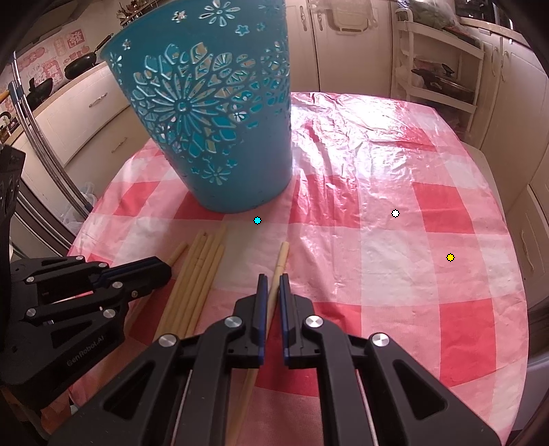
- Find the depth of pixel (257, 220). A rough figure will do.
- Approx. 7 inches.
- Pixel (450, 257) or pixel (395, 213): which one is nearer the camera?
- Pixel (450, 257).
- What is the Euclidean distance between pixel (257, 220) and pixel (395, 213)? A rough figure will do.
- Approx. 4 inches.
